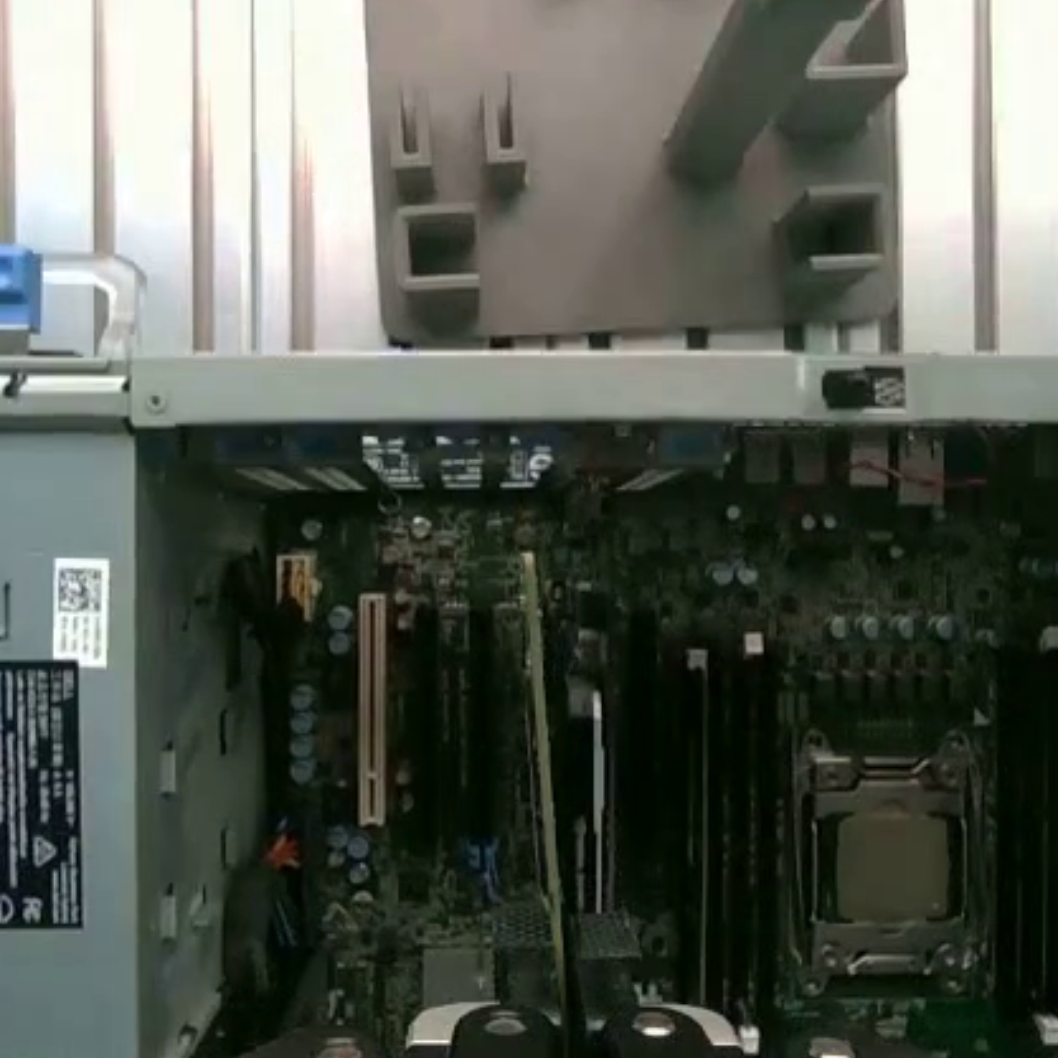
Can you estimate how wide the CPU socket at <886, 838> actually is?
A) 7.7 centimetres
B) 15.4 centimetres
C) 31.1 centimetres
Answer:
A)
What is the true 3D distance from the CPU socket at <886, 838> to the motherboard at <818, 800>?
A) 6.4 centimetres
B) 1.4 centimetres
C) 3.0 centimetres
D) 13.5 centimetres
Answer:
C)
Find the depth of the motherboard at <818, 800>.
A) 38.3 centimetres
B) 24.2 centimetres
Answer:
A)
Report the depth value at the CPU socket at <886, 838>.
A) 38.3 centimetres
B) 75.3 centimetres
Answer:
A)
